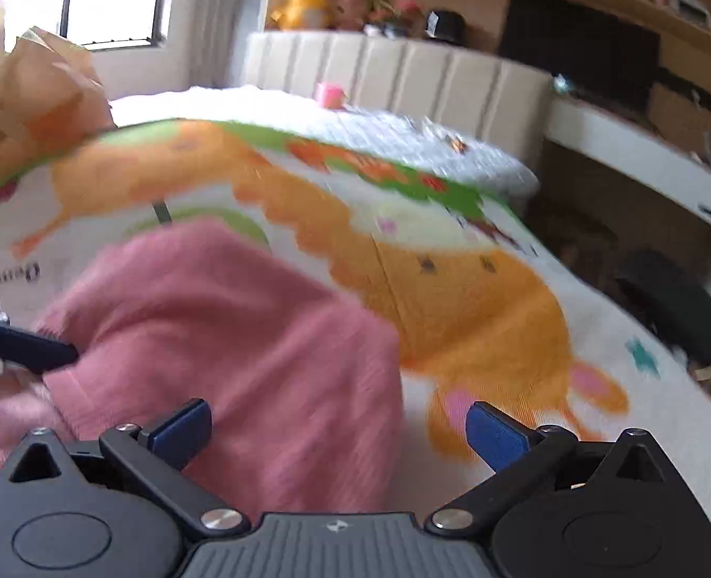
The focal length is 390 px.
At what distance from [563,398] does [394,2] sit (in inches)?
67.15

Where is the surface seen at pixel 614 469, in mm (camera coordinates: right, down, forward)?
(55, 36, 63)

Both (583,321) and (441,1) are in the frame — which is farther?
(441,1)

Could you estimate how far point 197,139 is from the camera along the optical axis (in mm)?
415

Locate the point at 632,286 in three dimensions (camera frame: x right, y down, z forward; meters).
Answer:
(0.634, -0.018, 0.743)

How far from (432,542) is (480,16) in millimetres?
2022

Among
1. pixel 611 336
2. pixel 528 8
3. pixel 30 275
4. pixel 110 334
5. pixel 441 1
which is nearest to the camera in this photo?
pixel 110 334

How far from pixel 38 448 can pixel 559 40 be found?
186.2 centimetres

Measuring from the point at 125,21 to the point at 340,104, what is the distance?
160.4 cm

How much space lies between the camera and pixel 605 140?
1072 millimetres

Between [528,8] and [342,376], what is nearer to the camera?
[342,376]

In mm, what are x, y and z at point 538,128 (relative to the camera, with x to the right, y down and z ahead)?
(619, -551, 1161)

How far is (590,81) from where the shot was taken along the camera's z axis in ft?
4.090

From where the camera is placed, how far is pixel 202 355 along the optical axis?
0.512 feet

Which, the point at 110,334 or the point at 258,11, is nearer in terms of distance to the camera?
the point at 110,334

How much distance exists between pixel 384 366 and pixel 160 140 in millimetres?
393

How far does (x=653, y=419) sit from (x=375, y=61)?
4.894ft

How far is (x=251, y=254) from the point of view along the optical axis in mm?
205

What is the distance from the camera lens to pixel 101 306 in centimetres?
15.7

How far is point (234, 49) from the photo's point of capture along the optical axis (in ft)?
6.794

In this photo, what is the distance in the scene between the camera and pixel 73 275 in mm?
248

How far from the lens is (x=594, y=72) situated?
122.4 centimetres

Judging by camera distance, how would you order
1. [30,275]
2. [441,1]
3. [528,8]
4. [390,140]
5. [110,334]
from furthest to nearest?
[441,1] → [528,8] → [390,140] → [30,275] → [110,334]
